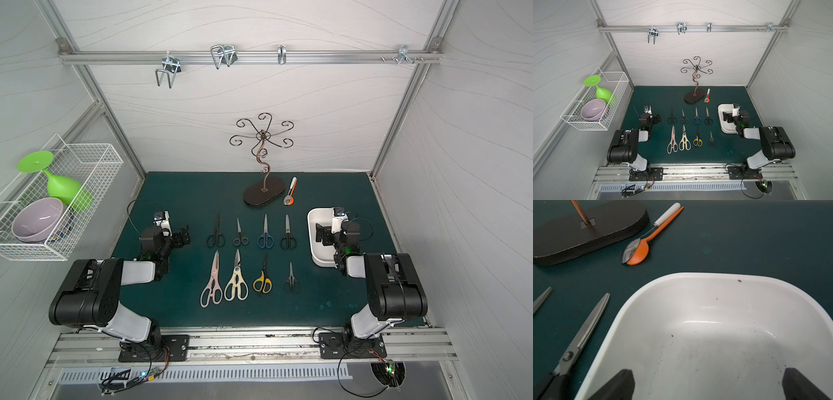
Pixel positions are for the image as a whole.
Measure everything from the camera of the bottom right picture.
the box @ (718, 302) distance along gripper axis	78mm
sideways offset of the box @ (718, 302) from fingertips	16mm right
